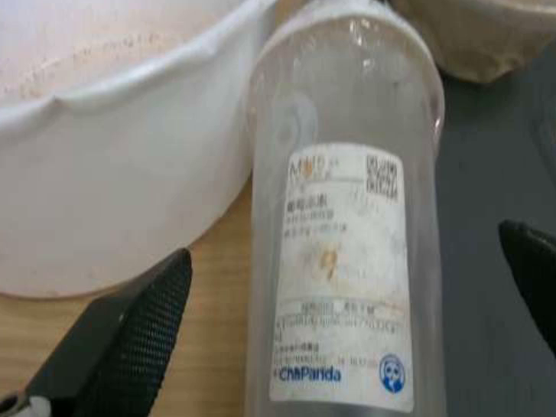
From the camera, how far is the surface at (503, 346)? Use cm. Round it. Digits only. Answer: 17
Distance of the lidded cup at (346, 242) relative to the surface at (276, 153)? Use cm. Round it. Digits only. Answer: 5
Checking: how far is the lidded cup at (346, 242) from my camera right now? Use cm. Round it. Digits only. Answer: 12
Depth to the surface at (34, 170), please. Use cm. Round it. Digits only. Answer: 17
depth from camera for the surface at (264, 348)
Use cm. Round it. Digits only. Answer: 13
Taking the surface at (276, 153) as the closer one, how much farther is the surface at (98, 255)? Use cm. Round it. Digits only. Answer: 5
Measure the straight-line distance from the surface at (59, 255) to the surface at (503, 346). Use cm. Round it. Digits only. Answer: 22
